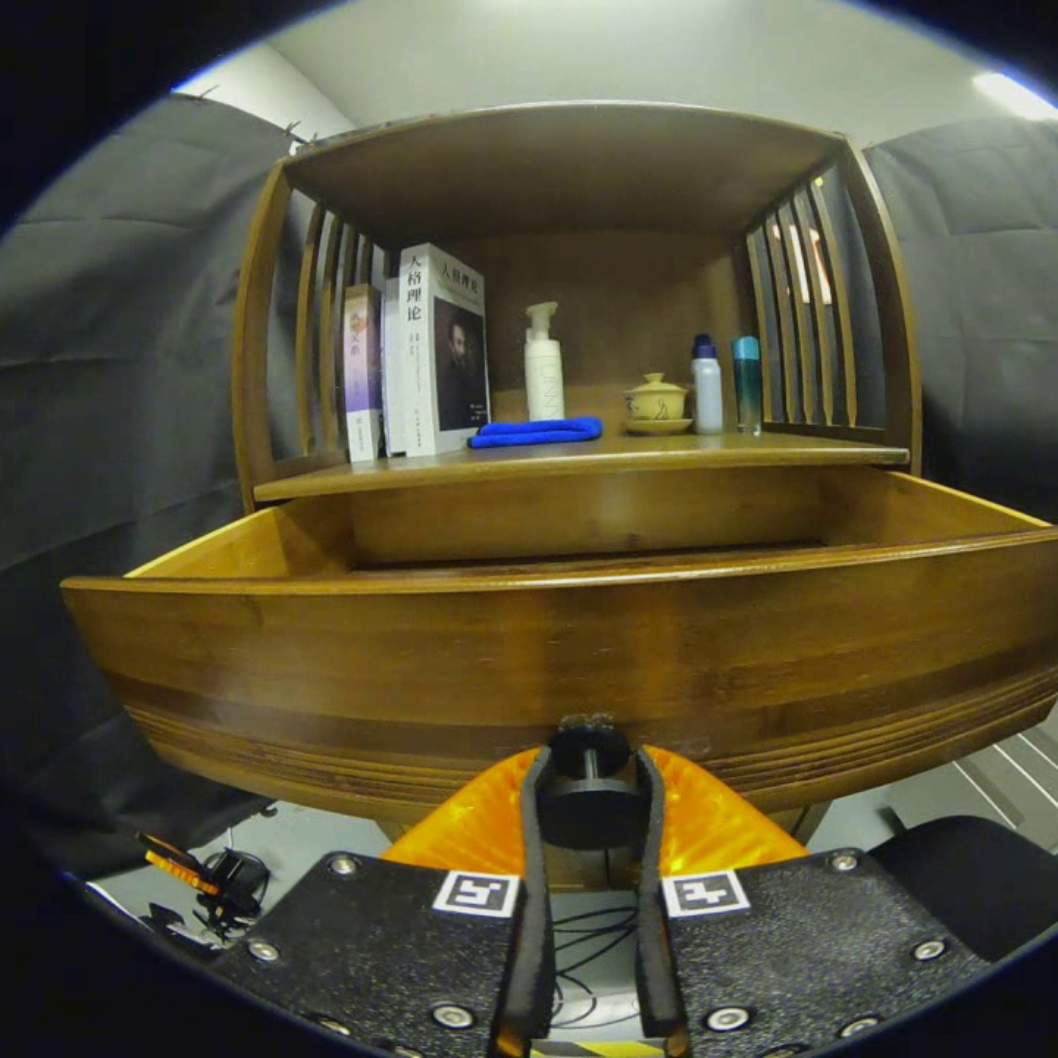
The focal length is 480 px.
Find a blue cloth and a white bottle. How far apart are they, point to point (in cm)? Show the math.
Blue cloth: at (550, 431), depth ≈ 50.0 cm
White bottle: at (542, 350), depth ≈ 51.9 cm
Gap in the image plane ≈ 12.3 cm
Depth gap = 51.9 − 50.0 = 1.9 cm
Total distance = √(gap in the image plane² + depth gap²) = √(12.3² + 1.9²) = 12.4 cm
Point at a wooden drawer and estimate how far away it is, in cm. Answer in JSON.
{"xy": [817, 622], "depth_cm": 14.8}
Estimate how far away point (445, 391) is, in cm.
47.0
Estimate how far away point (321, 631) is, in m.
0.142
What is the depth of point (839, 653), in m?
0.153
